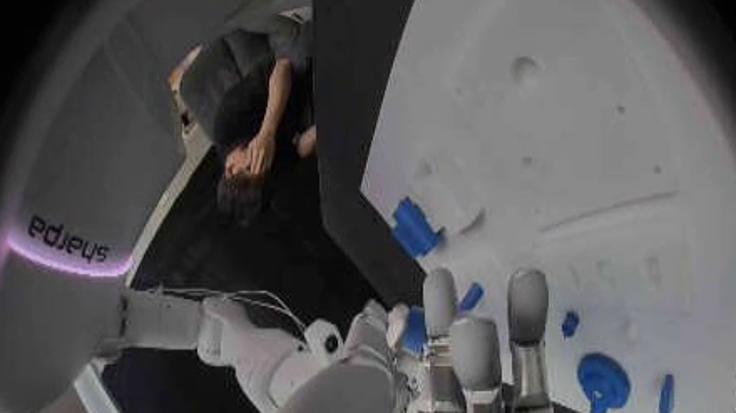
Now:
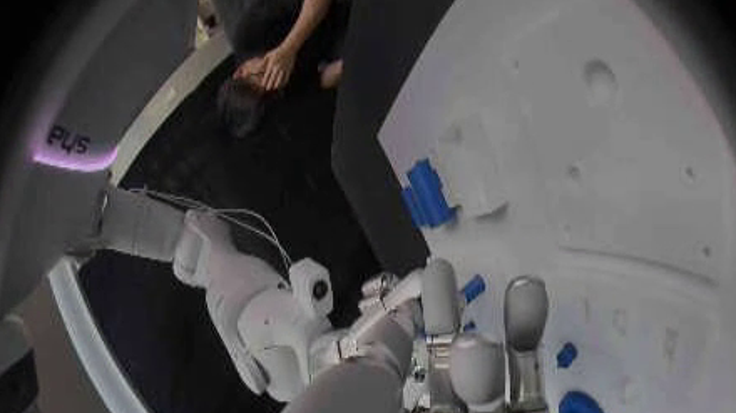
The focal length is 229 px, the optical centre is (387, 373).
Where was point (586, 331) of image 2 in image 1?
[580, 294]
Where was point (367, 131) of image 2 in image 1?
[350, 187]
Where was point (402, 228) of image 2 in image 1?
[400, 265]
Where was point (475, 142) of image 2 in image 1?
[443, 169]
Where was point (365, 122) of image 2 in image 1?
[346, 179]
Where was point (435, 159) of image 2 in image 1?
[414, 194]
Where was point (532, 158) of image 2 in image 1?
[492, 163]
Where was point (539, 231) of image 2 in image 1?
[515, 223]
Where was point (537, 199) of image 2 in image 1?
[506, 197]
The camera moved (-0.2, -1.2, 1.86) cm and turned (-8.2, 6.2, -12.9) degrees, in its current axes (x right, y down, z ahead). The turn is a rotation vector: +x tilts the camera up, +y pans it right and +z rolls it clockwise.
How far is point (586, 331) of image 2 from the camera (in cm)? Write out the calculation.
Match in image 1: (580, 294)
Lens distortion: too large to triangulate
Estimated depth ≈ 14.0 cm
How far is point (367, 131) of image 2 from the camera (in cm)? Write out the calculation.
Match in image 1: (350, 187)
Lens distortion: too large to triangulate
Estimated depth ≈ 27.8 cm
